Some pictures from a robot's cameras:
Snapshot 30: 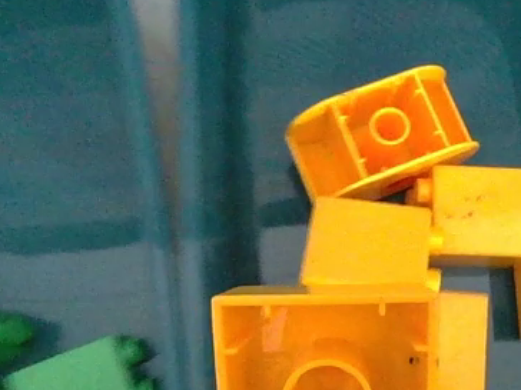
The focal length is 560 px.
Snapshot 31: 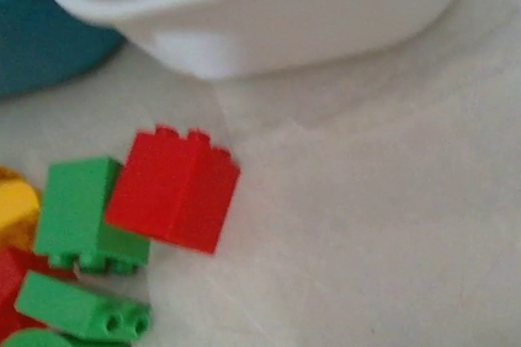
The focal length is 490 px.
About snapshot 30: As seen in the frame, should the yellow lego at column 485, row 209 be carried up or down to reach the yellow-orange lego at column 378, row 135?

up

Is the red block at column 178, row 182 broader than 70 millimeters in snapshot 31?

nope

